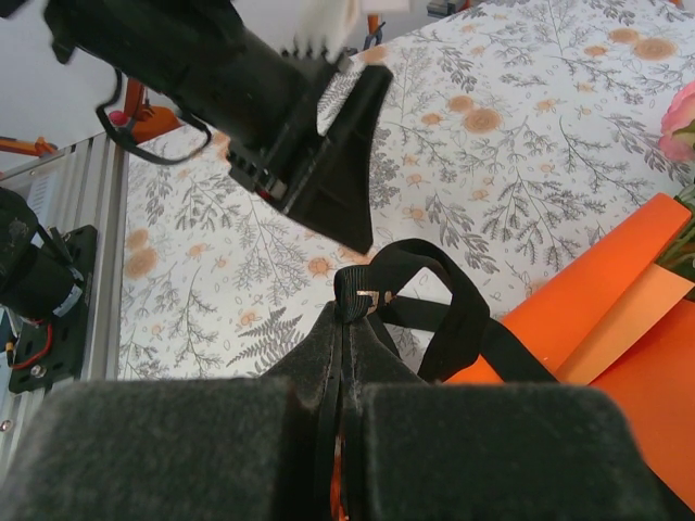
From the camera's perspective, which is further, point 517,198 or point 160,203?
point 160,203

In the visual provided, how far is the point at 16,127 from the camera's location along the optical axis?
620 mm

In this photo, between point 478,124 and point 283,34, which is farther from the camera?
point 283,34

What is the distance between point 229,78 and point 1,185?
647mm

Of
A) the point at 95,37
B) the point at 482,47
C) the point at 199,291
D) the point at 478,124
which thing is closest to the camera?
the point at 95,37

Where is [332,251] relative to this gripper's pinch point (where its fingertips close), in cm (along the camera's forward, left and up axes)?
(26.3, 1.4, 2.6)

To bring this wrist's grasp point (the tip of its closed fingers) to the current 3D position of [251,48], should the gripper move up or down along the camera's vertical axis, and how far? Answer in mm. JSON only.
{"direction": "up", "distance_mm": 120}

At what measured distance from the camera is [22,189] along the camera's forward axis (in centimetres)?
61.9

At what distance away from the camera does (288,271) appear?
0.41m

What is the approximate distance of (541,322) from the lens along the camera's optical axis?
0.893ft

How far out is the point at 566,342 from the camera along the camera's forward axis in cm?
26.0

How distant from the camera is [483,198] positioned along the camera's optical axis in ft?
1.33

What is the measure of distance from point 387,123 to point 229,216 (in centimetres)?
21.2

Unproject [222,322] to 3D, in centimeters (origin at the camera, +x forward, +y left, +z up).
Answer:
(39.7, 11.9, -6.0)

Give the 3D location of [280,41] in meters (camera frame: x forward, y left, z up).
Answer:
(0.632, 0.103, 0.323)

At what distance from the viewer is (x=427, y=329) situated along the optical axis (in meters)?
0.34

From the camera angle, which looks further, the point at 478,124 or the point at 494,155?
the point at 478,124

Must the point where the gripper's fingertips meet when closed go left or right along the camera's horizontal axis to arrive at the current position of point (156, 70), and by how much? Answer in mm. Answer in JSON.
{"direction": "left", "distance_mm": 86}

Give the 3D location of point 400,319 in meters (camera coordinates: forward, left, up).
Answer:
(0.352, -0.042, -0.050)

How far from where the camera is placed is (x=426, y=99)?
510 millimetres

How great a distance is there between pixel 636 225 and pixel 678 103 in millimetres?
143

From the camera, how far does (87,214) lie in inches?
21.54

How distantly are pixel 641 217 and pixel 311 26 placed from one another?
0.840 ft

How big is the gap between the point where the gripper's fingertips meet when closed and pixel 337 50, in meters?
0.16

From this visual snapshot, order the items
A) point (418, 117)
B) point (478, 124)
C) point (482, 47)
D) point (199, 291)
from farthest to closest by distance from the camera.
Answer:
point (482, 47)
point (418, 117)
point (478, 124)
point (199, 291)

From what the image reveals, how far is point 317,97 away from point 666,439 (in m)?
0.25

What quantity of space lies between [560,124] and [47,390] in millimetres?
570
